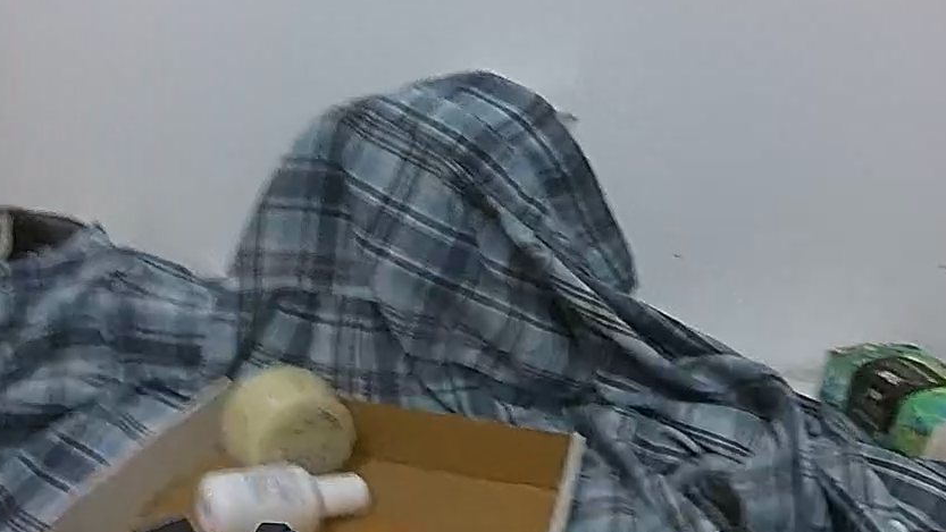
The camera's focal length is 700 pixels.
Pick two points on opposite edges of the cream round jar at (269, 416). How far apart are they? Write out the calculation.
Real span: about 7.6 cm
Edge pixels: (223, 412), (355, 426)
Span in the image = sqrt((355 - 223)^2 + (426 - 412)^2) = 133 px
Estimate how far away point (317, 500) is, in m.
0.35
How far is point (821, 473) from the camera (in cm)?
36.0
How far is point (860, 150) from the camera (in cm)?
49.5
